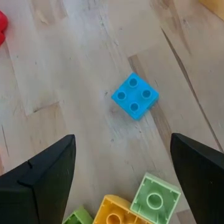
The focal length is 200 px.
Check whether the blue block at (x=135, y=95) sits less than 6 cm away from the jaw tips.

No

